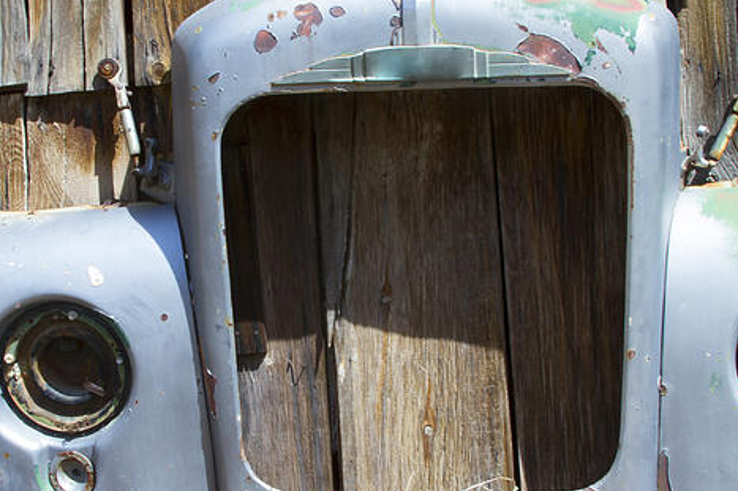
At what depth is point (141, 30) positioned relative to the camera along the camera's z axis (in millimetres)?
2243

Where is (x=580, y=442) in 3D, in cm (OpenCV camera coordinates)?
(43, 40, 223)

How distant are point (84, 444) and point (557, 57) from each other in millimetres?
1153

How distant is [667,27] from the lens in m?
2.01

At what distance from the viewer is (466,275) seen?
2.24 meters

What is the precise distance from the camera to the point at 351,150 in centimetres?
223

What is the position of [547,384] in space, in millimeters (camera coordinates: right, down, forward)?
(360, 282, 2234)

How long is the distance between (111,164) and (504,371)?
920 mm

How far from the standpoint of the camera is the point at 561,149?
2.22m

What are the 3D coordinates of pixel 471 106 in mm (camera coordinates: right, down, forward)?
(205, -279, 2218)

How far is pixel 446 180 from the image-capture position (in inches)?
87.9

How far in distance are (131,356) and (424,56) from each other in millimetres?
788

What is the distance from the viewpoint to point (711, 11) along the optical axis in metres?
2.21

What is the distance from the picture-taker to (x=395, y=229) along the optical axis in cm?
224

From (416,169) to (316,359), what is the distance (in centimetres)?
44

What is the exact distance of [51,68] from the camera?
2254 millimetres

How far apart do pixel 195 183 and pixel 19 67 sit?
535mm

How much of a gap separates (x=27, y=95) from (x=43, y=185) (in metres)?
0.19
